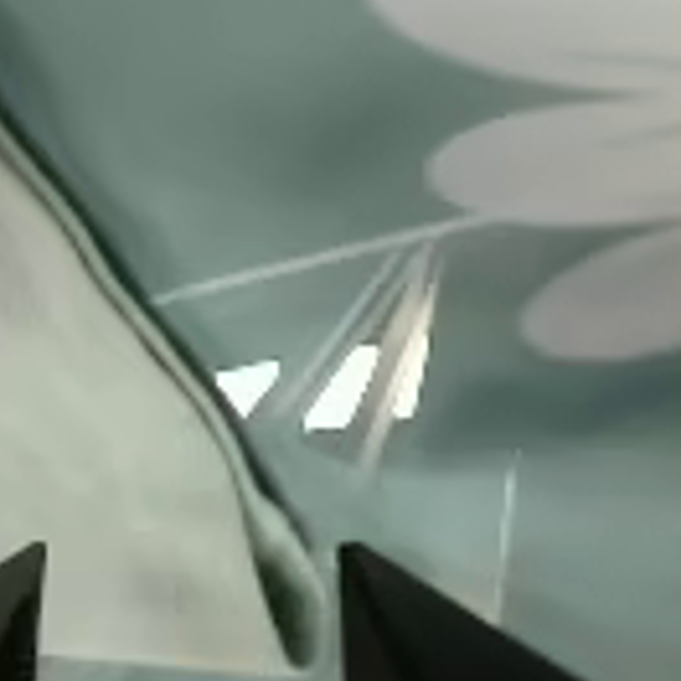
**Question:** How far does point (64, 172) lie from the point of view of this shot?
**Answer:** 17.2cm.

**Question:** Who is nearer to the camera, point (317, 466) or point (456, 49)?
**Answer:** Point (456, 49).

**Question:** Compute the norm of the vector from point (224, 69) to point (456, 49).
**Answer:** 3.1cm.

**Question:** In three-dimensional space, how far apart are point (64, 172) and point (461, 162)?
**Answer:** 6.2cm.

